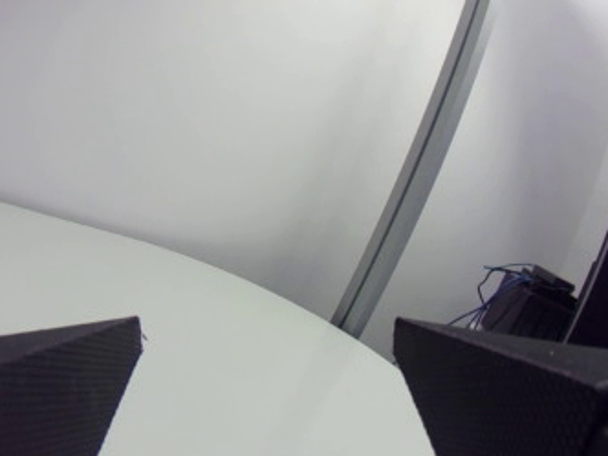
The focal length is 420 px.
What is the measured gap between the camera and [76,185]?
697 millimetres

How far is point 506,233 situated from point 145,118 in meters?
1.16

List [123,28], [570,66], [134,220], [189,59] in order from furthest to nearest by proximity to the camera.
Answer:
[570,66]
[134,220]
[189,59]
[123,28]

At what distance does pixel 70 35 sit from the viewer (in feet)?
1.94

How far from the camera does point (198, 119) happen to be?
75.9 centimetres

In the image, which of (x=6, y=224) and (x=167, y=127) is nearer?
(x=6, y=224)

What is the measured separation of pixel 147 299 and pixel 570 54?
152.2cm

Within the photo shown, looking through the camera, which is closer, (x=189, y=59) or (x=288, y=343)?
(x=288, y=343)

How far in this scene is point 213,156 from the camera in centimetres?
79.9

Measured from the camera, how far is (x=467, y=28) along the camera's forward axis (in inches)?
26.84

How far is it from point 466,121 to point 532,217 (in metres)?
0.53

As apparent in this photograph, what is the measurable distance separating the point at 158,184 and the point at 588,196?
1699mm

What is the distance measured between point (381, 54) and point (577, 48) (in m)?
0.94

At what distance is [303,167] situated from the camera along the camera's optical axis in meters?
0.89

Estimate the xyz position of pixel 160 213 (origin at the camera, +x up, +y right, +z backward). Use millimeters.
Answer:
(29, -284, -793)

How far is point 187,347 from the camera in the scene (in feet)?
1.65

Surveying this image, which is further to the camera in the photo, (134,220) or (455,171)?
(455,171)

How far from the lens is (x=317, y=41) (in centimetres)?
80.1

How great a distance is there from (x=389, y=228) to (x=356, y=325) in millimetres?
196

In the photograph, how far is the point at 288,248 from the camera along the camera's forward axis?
951mm

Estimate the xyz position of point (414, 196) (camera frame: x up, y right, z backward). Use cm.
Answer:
(5.6, 20.1, -73.9)

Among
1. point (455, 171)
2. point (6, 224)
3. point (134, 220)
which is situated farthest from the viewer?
point (455, 171)

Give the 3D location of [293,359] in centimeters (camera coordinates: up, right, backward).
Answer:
(-19.2, -1.3, -58.8)
